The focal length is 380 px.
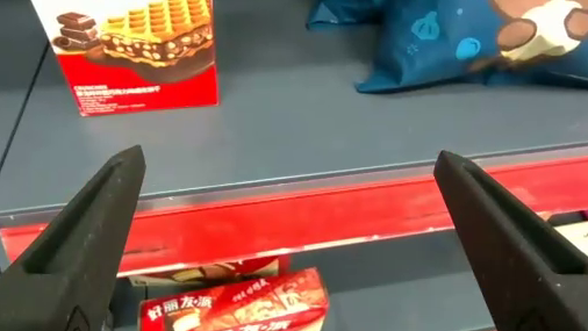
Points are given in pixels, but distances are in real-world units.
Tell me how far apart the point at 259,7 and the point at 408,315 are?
1.614 ft

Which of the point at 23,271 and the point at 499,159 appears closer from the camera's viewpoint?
the point at 23,271

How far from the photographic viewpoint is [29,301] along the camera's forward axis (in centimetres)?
6.5

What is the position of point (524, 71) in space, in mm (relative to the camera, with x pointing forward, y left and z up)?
(293, -169, 69)

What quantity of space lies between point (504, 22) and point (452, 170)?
0.617ft

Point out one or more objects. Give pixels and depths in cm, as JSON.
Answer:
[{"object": "red chocolate box", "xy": [231, 311], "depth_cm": 47.5}, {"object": "blue bear-print bag", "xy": [488, 21], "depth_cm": 25.5}, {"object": "waffle box", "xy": [134, 33], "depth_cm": 22.8}]

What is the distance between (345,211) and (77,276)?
0.180m

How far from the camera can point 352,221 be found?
24.1cm

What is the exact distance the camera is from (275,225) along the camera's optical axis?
23.0 centimetres

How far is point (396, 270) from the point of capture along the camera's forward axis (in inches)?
25.37

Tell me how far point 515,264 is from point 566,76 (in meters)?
0.269

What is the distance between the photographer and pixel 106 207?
0.297 ft

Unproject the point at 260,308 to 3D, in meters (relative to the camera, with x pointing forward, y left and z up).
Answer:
(0.481, 0.042, -0.181)

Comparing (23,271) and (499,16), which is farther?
(499,16)

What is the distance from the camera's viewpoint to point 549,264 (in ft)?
0.279

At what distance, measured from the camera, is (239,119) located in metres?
0.267

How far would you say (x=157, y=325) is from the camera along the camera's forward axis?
0.457 m

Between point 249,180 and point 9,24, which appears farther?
point 9,24
